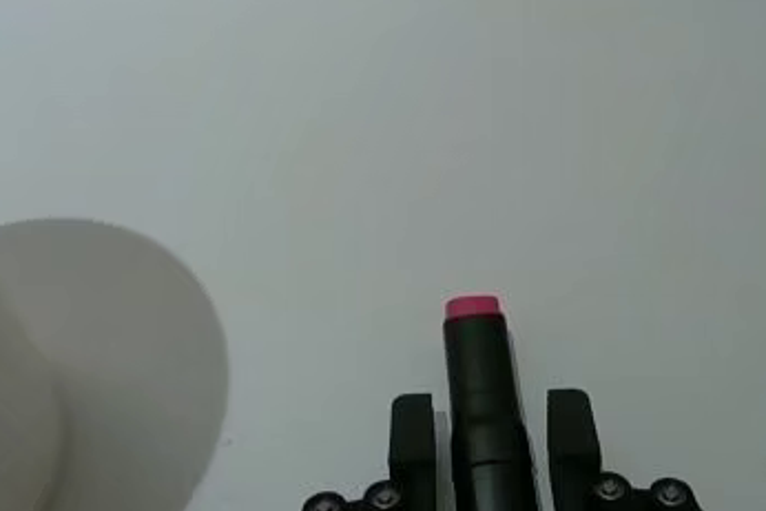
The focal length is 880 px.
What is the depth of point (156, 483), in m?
0.175
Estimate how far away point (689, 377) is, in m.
0.194
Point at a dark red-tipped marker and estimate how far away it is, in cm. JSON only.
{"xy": [477, 341], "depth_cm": 16.4}
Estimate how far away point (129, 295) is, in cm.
20.4
